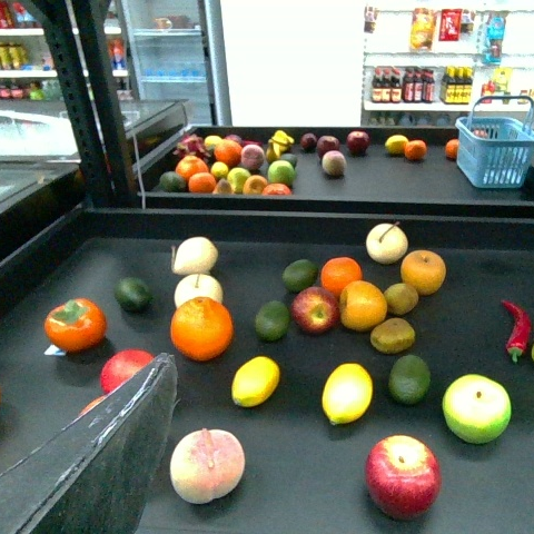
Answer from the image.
I'm about to grab the smaller yellow-orange fruit at <256, 382>. How wide is it?
A: 16.6 cm
B: 8.2 cm
-> B
Which one is less deep in the scene, the red chili at <516, 329> or the smaller yellow-orange fruit at <256, 382>?
A: the smaller yellow-orange fruit
B: the red chili
-> A
To grasp the yellow-green apple at <475, 408>, what opening width is needed?
A: 3.3 cm
B: 8.6 cm
C: 5.3 cm
-> B
I'm curious how wide the dark green fruit at <408, 379> is.
A: 5.7 cm
B: 3.0 cm
-> A
Width of the lemon at <347, 392> please.
A: 4.1 cm
B: 2.4 cm
C: 7.0 cm
-> C
